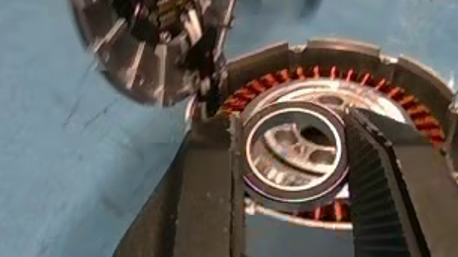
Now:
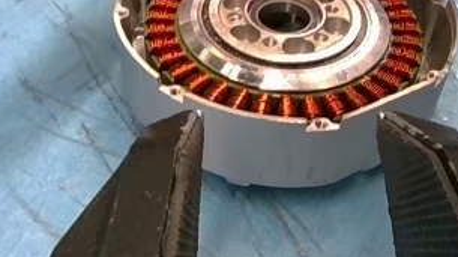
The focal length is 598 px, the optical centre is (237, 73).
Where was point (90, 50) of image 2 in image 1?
[154, 164]
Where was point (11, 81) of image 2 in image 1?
[93, 200]
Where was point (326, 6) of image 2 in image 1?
hidden
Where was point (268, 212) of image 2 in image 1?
out of view
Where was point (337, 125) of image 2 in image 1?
hidden
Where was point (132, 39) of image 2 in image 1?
hidden
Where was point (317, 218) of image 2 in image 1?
out of view
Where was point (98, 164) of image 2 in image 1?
out of view
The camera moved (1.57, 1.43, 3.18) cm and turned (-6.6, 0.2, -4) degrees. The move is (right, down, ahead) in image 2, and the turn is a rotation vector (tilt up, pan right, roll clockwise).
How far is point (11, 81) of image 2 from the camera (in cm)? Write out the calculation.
In image 1: (93, 200)
Lens distortion: small
With the camera's turn undone = (93, 200) rotated by (6.6, -0.2, 4) degrees = (87, 119)
Shift in x = 87 - 11 = 76 px
Pixels from centre = 87 - 237 = -150 px
Depth = (focal length * move right - pixels from centre * move ahead) / shift = (598 * 1.57 - (-150) * 3.18) / 76 = (938.86 - (-477)) / 76 = 1415.86 / 76 = 18.6 cm
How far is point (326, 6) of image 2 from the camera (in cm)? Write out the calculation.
In image 1: hidden, so can't triangulate
Depth by eye ≈ 17.1 cm
